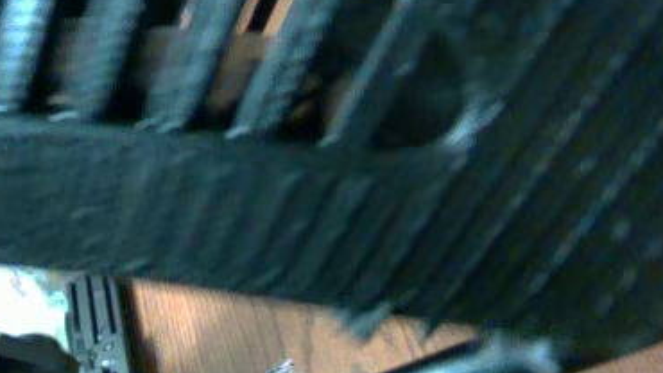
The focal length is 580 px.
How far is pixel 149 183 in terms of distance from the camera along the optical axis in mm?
42

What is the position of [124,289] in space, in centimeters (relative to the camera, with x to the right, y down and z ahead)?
(-20.6, 10.3, 55.2)

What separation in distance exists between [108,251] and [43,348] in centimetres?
34.9

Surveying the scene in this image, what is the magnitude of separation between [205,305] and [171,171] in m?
0.480

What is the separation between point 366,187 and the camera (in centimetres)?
4.4

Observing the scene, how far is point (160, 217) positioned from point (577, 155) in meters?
0.030

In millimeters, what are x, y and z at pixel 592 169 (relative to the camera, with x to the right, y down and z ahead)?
(18, -1, 44)

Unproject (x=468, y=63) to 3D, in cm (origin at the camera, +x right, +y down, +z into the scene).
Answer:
(0.9, -0.8, 4.2)

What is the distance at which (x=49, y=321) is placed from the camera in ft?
3.548

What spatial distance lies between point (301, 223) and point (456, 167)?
12mm

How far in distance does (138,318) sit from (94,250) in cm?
52.0

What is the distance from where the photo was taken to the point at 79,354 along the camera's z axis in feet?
1.579

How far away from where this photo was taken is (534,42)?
41 mm

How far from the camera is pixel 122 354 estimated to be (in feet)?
1.533

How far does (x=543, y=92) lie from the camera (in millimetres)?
42

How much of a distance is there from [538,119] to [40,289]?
1.168 meters

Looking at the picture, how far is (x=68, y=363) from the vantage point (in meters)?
0.348

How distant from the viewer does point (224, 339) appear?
1.544 ft
